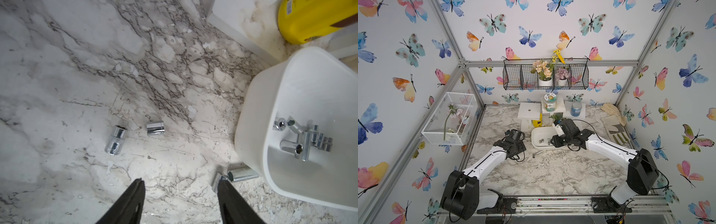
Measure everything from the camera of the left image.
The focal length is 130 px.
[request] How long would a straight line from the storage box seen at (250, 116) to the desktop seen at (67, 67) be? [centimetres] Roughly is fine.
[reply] 22 cm
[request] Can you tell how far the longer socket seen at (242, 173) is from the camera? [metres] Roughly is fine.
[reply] 0.19 m
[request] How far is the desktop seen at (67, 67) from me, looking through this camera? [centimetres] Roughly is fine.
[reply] 14 cm
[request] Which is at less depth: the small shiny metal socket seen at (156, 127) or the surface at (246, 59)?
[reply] the small shiny metal socket seen at (156, 127)
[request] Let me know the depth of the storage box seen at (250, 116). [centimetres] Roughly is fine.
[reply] 16 cm
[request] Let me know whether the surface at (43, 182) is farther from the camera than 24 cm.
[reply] no
